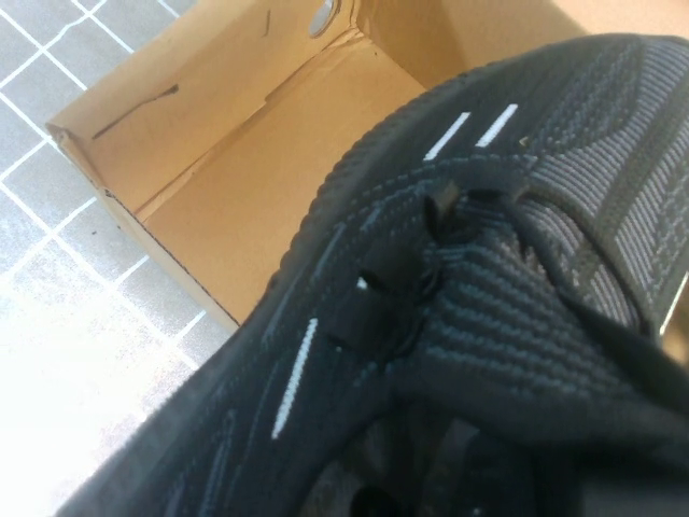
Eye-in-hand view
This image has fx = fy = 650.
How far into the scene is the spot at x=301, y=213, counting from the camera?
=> 0.385m
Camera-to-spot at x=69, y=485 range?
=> 0.353m
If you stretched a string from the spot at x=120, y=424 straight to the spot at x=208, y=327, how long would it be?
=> 0.071m
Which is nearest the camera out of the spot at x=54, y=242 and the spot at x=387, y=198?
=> the spot at x=387, y=198
